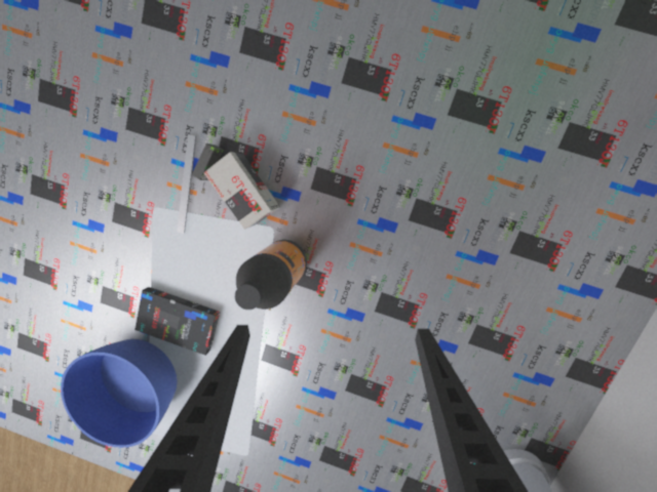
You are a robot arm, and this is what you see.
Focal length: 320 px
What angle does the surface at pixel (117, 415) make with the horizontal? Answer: 76°
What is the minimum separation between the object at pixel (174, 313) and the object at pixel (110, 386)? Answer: 0.021 metres
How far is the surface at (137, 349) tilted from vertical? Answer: 12°
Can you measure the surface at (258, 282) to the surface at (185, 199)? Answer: 0.234 metres
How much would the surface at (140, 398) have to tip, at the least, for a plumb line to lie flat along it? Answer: 90°
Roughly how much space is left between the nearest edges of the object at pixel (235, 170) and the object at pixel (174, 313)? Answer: 0.164 metres
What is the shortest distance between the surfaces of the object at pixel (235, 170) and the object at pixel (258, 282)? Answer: 0.038 metres
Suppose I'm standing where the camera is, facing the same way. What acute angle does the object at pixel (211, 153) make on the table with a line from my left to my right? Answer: 60°
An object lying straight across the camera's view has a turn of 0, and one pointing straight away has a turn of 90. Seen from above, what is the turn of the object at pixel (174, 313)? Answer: 17°
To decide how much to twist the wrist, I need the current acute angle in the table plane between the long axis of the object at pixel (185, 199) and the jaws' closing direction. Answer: 78°
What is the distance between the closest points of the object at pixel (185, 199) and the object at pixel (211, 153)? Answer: 0.016 metres
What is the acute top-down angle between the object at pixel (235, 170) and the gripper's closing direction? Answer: 55°
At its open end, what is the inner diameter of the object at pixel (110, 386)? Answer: 0.166 metres
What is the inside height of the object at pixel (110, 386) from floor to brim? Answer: 0.064 metres
